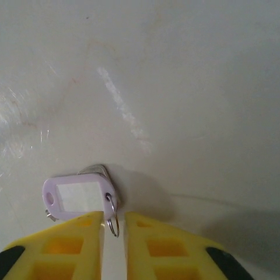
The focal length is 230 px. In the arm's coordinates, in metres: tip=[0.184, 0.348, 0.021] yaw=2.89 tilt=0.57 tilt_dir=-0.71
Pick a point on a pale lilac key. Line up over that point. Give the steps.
Pale lilac key: pixel (78, 198)
Going straight down, the gripper lands at: (121, 214)
Error right in the image: about -0.026 m
Error up in the image: about 0.001 m
Image right, in the arm's axes = (cos(yaw), sin(yaw)) = (cos(2.89), sin(2.89)) = (-0.969, 0.249)
Image up, in the arm's axes = (-sin(yaw), cos(yaw)) = (-0.249, -0.969)
Move = error right * image right + error up * image up = -0.026 * (-0.969, 0.249) + 0.001 * (-0.249, -0.969) = (0.025, -0.007) m
New position = tip + move = (0.184, 0.348) + (0.025, -0.007) = (0.209, 0.341) m
Length of the move = sqrt(0.025^2 + (-0.007)^2) = 0.026 m
Lined up before moving (within 0.02 m)? 0.026 >= 0.02, so no
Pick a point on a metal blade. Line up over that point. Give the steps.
Metal blade: pixel (97, 170)
Going straight down, the gripper lands at: (121, 214)
Error right in the image: about -0.014 m
Error up in the image: about 0.017 m
Image right, in the arm's axes = (cos(yaw), sin(yaw)) = (cos(2.89), sin(2.89)) = (-0.969, 0.249)
Image up, in the arm's axes = (-sin(yaw), cos(yaw)) = (-0.249, -0.969)
Move = error right * image right + error up * image up = -0.014 * (-0.969, 0.249) + 0.017 * (-0.249, -0.969) = (0.009, -0.020) m
New position = tip + move = (0.184, 0.348) + (0.009, -0.020) = (0.193, 0.328) m
Length of the move = sqrt(0.009^2 + (-0.020)^2) = 0.022 m
Lined up before moving (within 0.02 m)? 0.022 >= 0.02, so no
